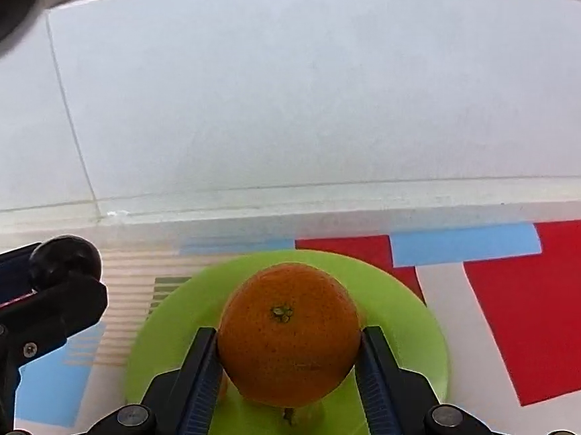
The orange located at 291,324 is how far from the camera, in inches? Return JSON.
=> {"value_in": 4.1}
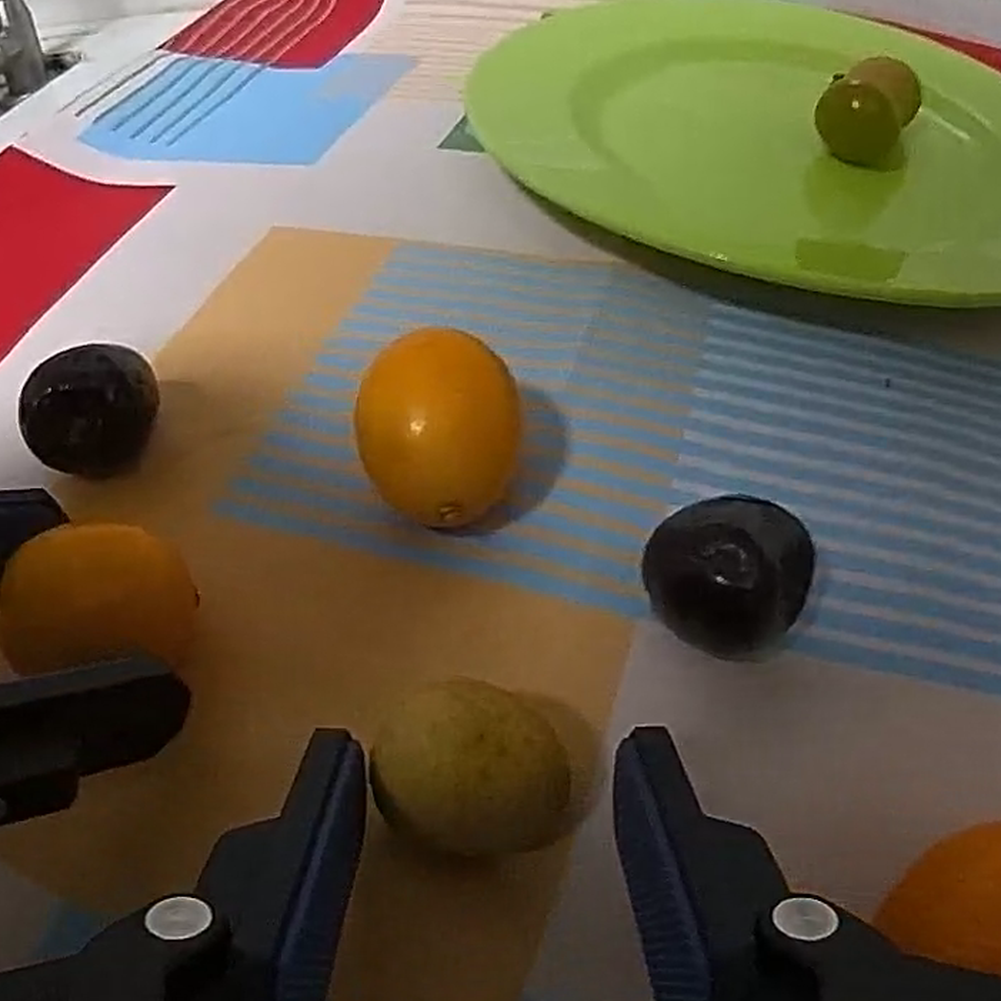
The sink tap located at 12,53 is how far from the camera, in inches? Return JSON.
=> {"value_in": 14.8}
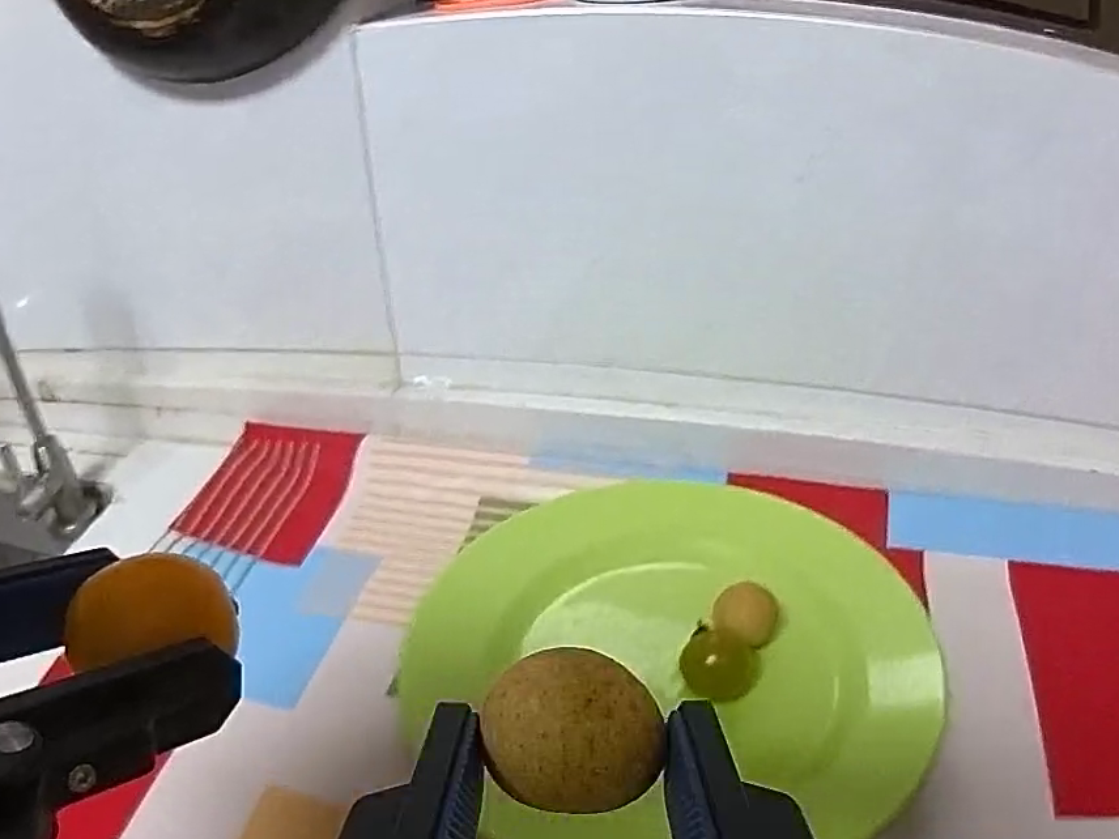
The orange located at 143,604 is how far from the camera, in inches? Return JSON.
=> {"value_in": 5.1}
